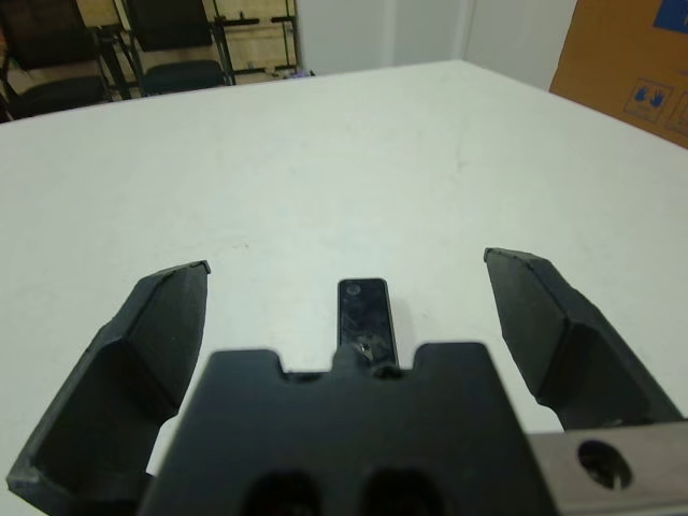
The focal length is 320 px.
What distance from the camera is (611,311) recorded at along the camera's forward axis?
0.185m

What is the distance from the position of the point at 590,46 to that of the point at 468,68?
1.300 m

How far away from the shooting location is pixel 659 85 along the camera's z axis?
1.181 meters

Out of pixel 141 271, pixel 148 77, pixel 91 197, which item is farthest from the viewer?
pixel 148 77

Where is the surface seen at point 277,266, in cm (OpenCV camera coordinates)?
(-5.2, -0.6, 21.2)

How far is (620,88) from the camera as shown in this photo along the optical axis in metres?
1.314

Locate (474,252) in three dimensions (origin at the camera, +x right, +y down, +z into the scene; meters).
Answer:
(0.083, -0.016, 0.222)

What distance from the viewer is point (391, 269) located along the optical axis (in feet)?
0.688

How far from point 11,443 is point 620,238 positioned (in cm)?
37.5

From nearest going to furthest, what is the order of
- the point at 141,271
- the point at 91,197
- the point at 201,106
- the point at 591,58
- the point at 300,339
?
the point at 300,339, the point at 141,271, the point at 91,197, the point at 201,106, the point at 591,58

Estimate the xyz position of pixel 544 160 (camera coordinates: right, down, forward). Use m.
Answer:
(0.193, -0.118, 0.326)

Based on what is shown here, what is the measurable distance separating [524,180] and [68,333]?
35.9 centimetres

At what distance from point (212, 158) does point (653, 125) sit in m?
1.694

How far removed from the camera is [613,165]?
1.058ft

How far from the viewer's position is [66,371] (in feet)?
0.512

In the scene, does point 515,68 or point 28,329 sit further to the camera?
point 515,68

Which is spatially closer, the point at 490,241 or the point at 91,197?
the point at 490,241

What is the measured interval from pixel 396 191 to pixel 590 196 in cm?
17.0

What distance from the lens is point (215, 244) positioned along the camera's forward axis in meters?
0.227

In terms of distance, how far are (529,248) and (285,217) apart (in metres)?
0.182

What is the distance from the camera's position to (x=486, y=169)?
31.1 centimetres

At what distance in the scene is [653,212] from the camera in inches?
10.29
